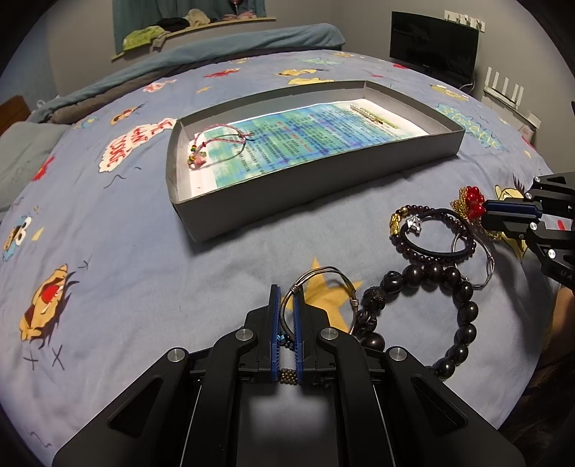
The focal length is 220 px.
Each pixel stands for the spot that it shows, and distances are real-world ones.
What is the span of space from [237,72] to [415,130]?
0.579m

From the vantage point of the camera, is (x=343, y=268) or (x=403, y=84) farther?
(x=403, y=84)

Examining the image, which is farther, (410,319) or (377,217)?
(377,217)

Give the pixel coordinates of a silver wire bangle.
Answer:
(319, 287)

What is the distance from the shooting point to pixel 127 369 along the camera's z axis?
0.084 m

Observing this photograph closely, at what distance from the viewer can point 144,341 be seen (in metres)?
0.098

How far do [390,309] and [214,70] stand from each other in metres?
0.917

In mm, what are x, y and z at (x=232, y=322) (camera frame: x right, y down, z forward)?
(-29, 45, 109)

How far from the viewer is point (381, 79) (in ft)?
1.395

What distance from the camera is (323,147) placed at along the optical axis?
0.670ft

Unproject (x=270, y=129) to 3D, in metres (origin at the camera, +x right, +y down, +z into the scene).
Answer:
(-0.021, -0.129, 0.240)

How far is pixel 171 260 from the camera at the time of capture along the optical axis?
13.7 cm

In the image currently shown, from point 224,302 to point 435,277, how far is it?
0.416ft

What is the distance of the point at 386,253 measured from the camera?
0.430 feet

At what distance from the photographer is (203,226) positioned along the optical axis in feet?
0.432

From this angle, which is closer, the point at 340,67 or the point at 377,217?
the point at 377,217

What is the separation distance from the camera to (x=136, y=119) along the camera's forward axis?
0.368 metres

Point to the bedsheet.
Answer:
(125,287)

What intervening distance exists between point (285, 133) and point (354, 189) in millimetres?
120
